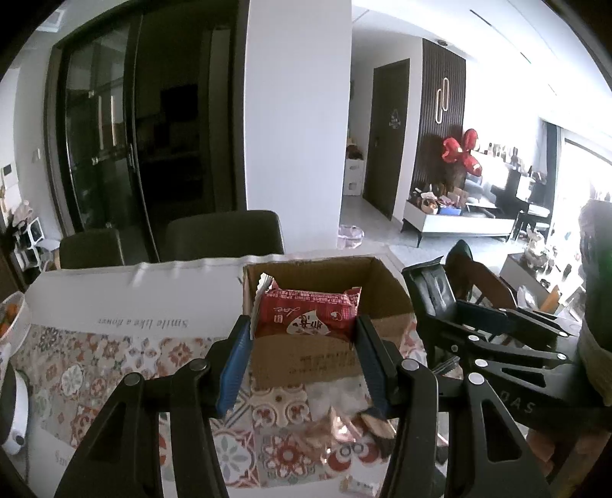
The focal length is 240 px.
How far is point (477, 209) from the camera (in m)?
2.419
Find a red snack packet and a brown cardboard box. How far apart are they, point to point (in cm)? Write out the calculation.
Red snack packet: at (285, 312), depth ≈ 11.1 cm
Brown cardboard box: at (281, 360), depth ≈ 29.3 cm
Gap in the image plane ≈ 11.0 cm
Depth gap = 29.3 - 11.1 = 18.2 cm
Total distance = √(gap in the image plane² + depth gap²) = √(11.0² + 18.2²) = 21.3 cm
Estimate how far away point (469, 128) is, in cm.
191.5
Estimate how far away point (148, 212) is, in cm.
135.8
